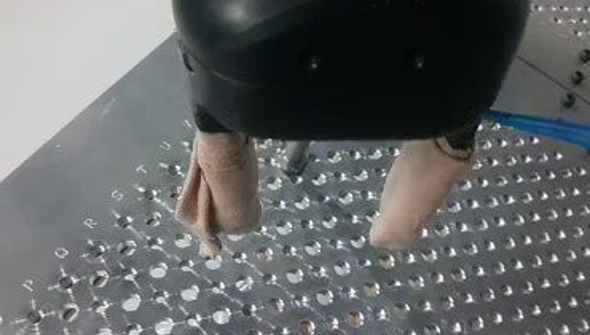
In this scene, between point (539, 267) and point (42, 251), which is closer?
point (42, 251)

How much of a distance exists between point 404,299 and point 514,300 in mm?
71

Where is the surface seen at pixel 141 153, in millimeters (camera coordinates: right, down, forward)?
(-88, -8, 279)

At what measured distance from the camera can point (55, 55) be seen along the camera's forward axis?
0.297m

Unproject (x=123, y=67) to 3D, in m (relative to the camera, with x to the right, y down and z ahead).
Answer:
(-0.106, -0.062, 0.304)

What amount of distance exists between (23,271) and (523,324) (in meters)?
0.275

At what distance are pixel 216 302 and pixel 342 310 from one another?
68 mm

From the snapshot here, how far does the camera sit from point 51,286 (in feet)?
0.772

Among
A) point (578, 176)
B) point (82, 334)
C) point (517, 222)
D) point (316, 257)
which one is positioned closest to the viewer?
point (82, 334)

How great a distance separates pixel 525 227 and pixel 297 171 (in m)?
0.155

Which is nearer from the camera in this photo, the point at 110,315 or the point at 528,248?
the point at 110,315

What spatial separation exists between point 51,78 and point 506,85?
31.7cm

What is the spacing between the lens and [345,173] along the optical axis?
0.999ft

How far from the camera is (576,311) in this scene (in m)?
0.295

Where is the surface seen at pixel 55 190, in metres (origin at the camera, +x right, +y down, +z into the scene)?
(-0.127, 0.012, 0.258)

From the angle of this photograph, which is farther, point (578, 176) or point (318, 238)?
point (578, 176)

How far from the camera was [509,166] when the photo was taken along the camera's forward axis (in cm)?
33.7

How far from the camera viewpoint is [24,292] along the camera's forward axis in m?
0.231

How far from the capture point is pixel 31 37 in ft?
0.982

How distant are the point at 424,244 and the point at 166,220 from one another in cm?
15.3

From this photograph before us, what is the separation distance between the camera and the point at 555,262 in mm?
309

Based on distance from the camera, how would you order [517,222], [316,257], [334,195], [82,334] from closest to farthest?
[82,334] < [316,257] < [334,195] < [517,222]

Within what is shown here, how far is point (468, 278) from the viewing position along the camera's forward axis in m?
0.289
